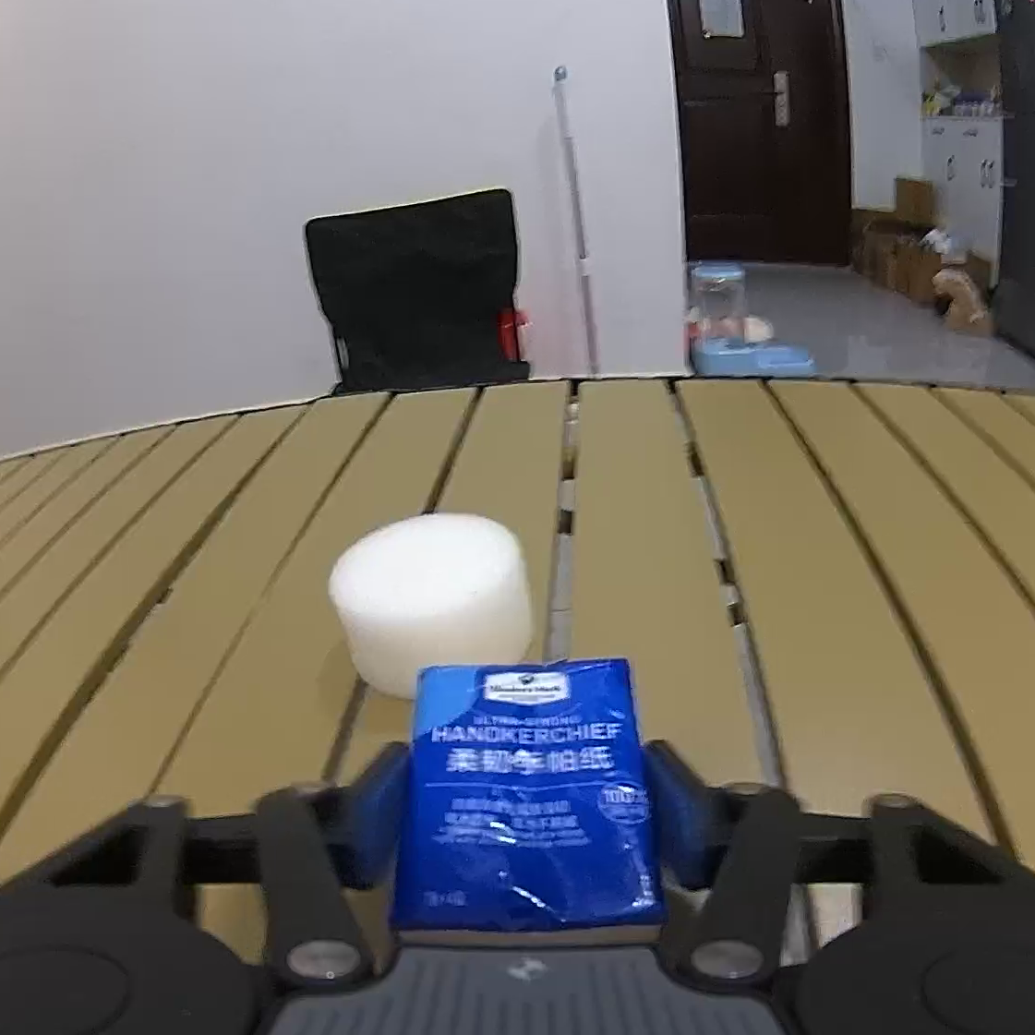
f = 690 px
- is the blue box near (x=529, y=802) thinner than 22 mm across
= nope
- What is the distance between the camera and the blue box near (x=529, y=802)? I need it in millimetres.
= 118
